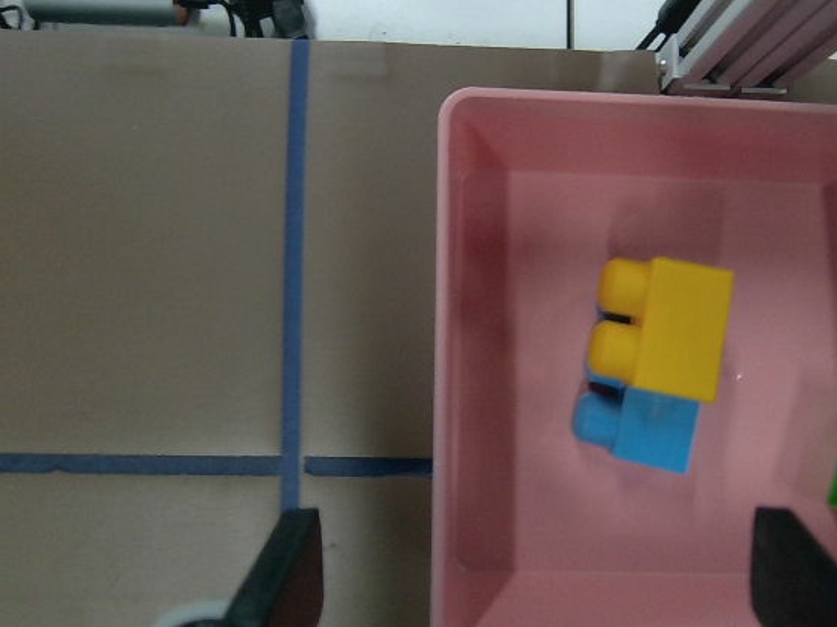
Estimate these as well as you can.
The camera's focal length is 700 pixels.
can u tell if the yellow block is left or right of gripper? right
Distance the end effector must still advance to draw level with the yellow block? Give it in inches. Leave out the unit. 6.2
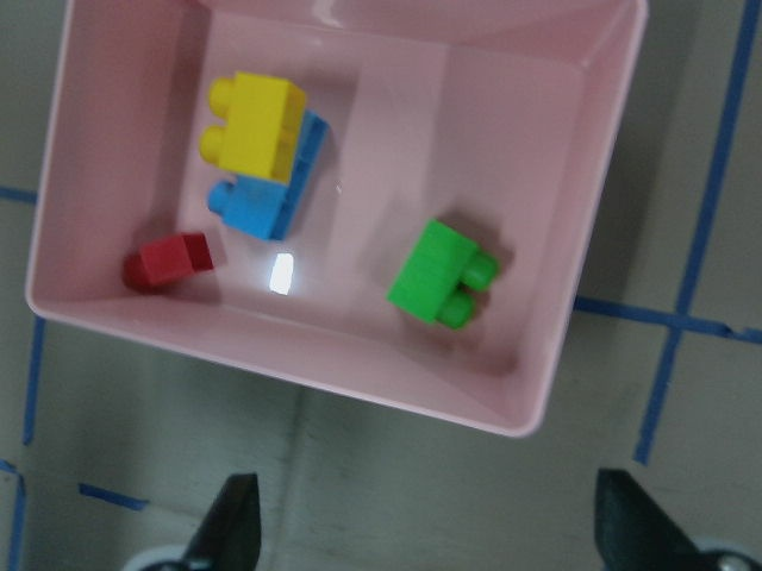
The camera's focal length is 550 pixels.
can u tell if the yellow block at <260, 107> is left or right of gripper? left
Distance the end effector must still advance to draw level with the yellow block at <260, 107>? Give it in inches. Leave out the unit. 7.9
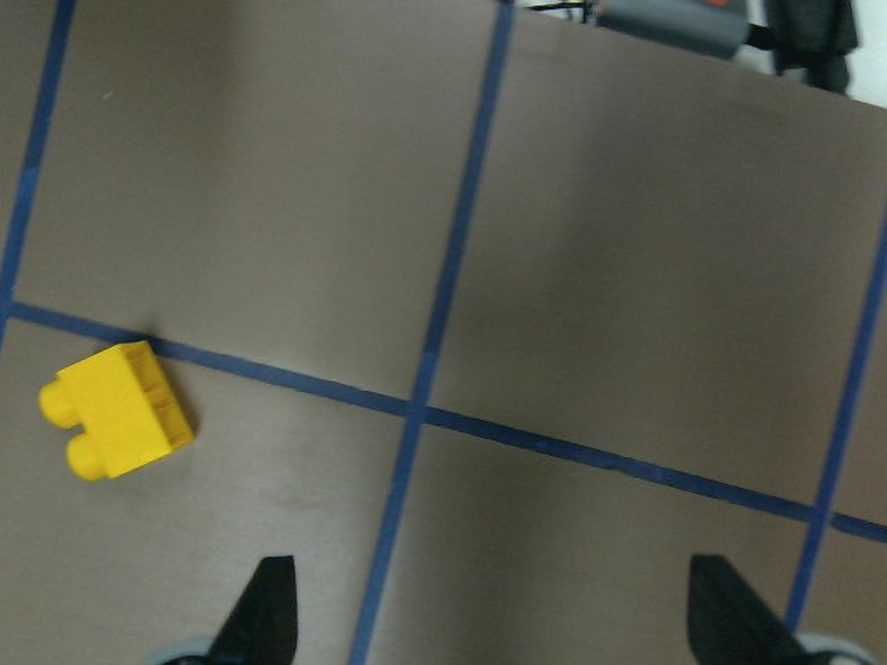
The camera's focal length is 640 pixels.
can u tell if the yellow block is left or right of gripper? left
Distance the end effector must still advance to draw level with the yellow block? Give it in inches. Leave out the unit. 7.6
